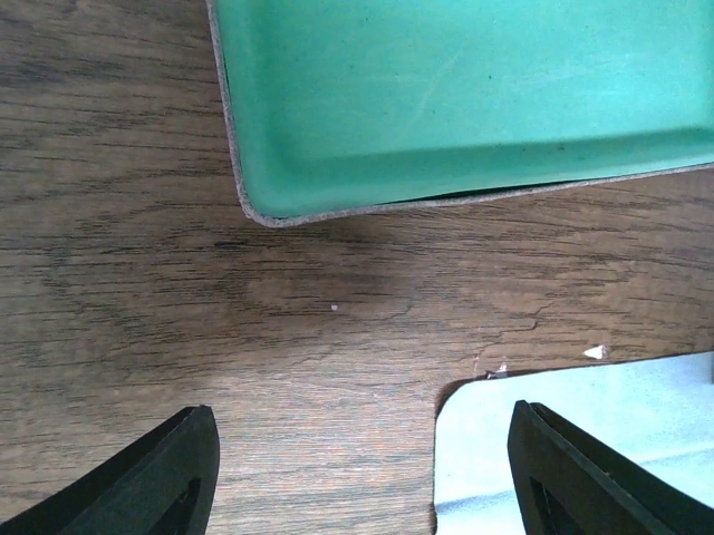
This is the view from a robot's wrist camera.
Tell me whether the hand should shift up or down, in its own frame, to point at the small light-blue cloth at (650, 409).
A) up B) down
B

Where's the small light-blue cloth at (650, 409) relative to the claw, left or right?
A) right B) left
A

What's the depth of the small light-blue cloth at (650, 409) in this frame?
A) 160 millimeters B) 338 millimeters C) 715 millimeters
A

